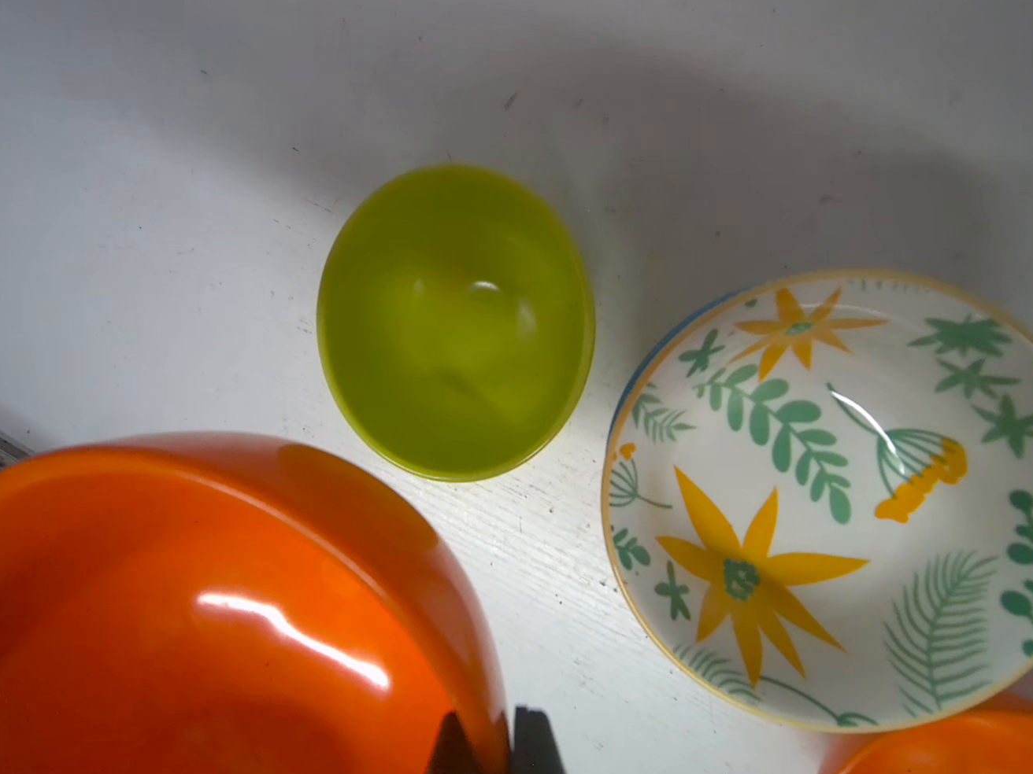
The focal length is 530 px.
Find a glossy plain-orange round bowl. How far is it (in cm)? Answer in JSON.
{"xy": [198, 636], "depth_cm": 12.6}
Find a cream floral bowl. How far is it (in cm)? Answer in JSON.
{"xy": [854, 482], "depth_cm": 18.4}
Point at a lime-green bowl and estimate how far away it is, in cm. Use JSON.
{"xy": [455, 305], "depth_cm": 23.7}
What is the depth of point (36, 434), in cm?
34.3
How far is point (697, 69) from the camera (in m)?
0.213
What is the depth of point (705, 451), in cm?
19.2
